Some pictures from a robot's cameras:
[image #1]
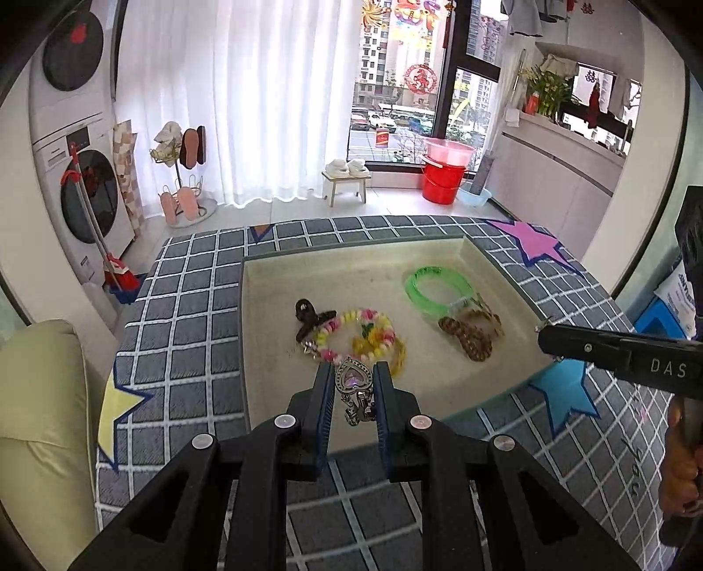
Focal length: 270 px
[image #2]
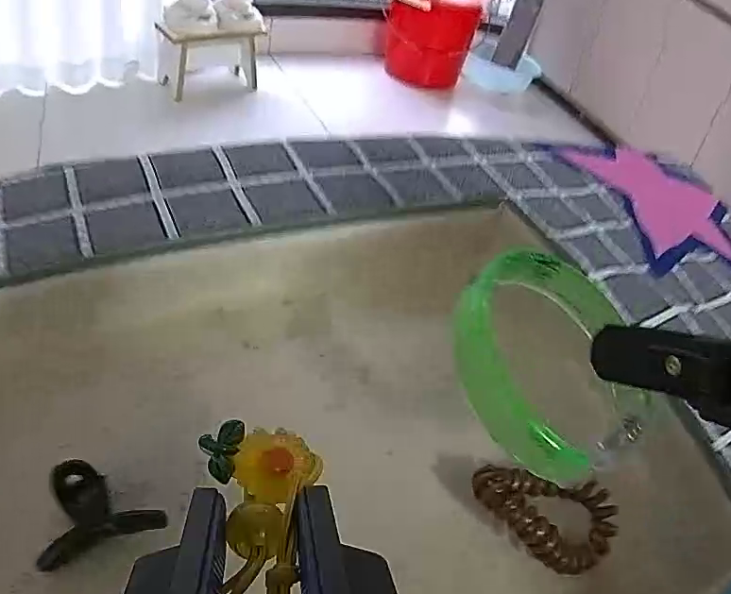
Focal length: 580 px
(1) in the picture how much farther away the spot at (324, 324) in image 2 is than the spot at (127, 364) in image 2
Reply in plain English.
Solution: My estimate is 3.7 centimeters.
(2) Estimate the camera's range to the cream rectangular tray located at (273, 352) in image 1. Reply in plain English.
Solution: 22.4 centimeters from the camera.
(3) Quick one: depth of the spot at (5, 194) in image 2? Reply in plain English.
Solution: Looks like 26.9 centimeters.
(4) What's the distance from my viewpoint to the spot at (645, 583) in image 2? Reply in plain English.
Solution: Its depth is about 18.9 centimeters.
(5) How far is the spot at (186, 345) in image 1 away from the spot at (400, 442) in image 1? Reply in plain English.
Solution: My estimate is 23.2 centimeters.
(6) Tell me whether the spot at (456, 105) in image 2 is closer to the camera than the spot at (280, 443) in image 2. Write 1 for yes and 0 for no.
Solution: 0
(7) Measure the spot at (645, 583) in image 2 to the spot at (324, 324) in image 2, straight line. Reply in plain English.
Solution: Around 17.1 centimeters.
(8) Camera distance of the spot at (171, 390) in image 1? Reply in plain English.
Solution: Around 18.8 centimeters.
